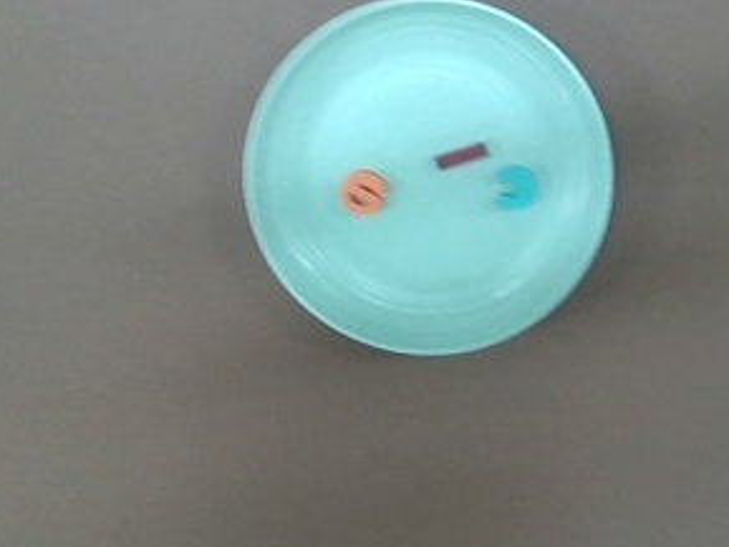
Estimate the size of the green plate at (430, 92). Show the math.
Actual size: about 19.9 cm
Edges: (298, 46), (555, 303)
Size in pixels = sqrt((555 - 298)^2 + (303 - 46)^2) = 363 px
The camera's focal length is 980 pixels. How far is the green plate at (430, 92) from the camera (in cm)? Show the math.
Depth = focal length * actual size / size in pixels = 980 * 19.9 / 363 = 53.7 cm
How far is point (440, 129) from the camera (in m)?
0.541
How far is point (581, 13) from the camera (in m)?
0.527
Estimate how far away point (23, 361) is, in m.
0.595
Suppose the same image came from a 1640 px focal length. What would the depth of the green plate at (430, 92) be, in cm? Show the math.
Depth = focal length * actual size / size in pixels = 1640 * 19.9 / 363 = 89.9 cm
